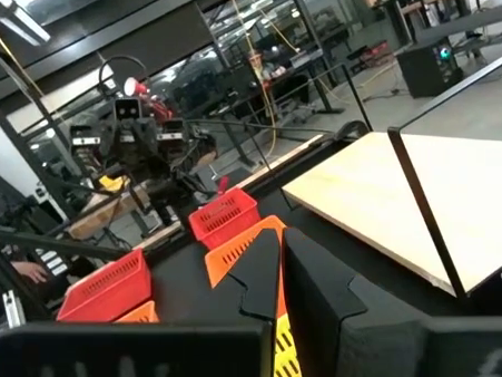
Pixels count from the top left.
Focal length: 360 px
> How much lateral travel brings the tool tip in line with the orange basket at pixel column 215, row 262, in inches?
2.6 in to the left
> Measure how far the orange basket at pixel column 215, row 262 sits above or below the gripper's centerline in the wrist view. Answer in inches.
9.3 in down
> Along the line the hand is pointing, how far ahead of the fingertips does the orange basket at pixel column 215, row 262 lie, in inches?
14.6 in
